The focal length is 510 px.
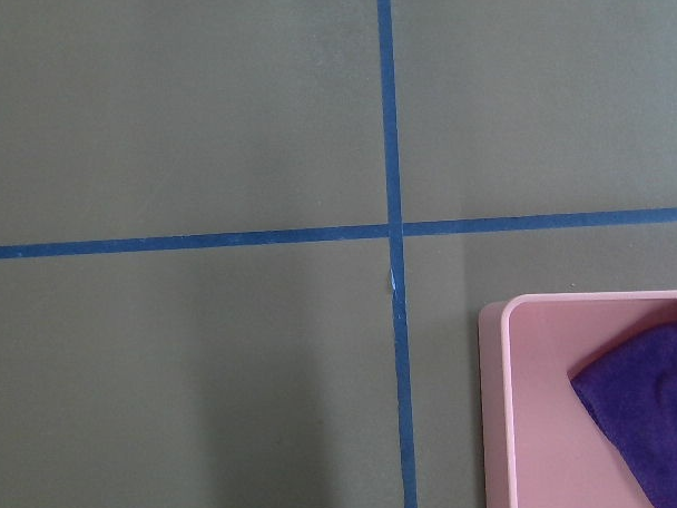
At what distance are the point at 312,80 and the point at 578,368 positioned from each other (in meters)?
0.292

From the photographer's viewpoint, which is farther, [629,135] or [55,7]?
[55,7]

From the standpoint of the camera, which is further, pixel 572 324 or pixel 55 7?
pixel 55 7

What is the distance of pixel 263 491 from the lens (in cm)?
38.4

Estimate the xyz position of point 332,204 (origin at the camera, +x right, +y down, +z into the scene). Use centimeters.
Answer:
(-0.5, -3.8, 39.1)

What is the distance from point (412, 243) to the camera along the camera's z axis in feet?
1.267

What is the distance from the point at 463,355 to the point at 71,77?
1.220 feet

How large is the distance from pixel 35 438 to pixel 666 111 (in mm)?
537

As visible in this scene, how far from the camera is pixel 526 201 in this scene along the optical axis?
38.3 centimetres

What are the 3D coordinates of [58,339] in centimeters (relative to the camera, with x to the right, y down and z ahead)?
(-21.6, 6.6, 39.8)

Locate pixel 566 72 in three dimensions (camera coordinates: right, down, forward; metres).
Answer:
(0.171, -0.136, 0.385)

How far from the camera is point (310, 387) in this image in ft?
1.266

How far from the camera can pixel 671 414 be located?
0.352 metres

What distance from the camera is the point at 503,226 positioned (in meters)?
0.383

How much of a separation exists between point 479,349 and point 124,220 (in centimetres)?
28.6

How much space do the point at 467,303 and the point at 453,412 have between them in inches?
3.19

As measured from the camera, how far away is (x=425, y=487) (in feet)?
1.240

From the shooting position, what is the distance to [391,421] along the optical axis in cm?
38.1

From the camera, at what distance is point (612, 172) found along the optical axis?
0.380m

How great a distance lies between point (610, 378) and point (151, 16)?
43.7 centimetres

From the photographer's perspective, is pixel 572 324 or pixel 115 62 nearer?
pixel 572 324
